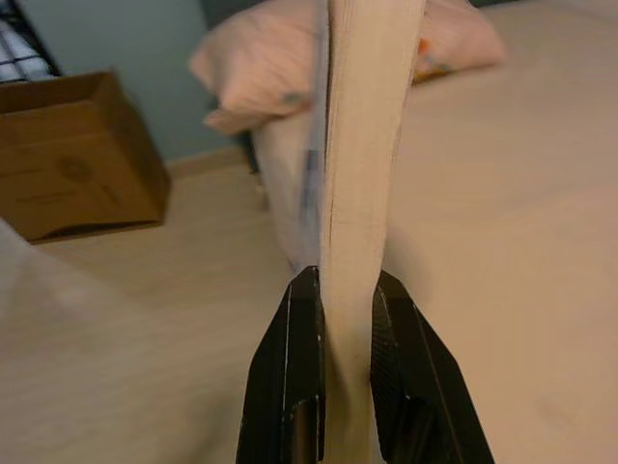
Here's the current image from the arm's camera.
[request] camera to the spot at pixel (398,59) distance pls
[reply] 7.1cm
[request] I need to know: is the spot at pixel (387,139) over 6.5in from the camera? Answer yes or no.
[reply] No
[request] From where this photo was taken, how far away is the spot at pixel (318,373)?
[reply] 6.6cm
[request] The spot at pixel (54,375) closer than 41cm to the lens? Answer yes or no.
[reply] No
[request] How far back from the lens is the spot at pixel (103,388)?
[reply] 86.3cm
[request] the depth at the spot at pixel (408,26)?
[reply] 7.0cm
